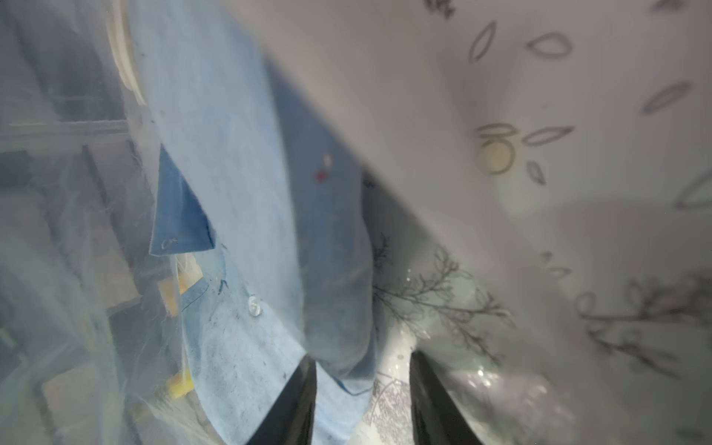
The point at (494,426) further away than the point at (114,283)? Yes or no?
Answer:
No
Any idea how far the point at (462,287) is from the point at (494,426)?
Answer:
~1.7 inches
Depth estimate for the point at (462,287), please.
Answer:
~2.7 inches
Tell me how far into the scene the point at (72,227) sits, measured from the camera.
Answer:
~20.5 inches
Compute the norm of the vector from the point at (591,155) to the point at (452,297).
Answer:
~1.7 inches
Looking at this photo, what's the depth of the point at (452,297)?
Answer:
~2.8 inches
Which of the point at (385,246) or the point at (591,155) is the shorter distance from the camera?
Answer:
The point at (591,155)
